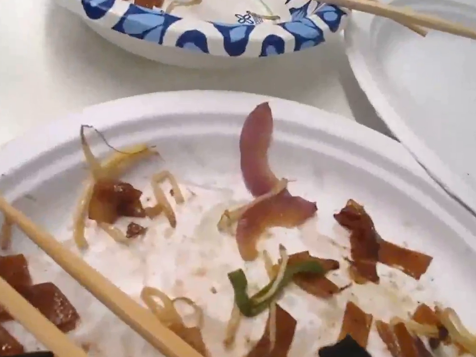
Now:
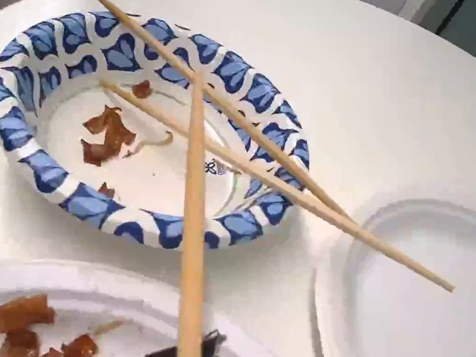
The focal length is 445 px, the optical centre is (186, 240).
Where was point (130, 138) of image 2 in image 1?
[159, 1]
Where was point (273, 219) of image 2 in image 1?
[331, 25]
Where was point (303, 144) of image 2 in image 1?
out of view
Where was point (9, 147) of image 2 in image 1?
out of view
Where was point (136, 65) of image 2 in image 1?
out of view
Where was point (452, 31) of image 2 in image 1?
out of view
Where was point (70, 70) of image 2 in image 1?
out of view
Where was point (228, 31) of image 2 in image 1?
out of view
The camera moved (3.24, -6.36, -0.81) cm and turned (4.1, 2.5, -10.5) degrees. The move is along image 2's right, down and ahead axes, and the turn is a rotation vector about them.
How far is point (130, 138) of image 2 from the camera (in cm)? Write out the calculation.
Same point in image 1: (159, 1)
Lens distortion: too large to triangulate
Estimated depth ≈ 28.1 cm
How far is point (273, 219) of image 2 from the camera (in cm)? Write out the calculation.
Same point in image 1: (331, 25)
Lens distortion: too large to triangulate
Estimated depth ≈ 22.2 cm
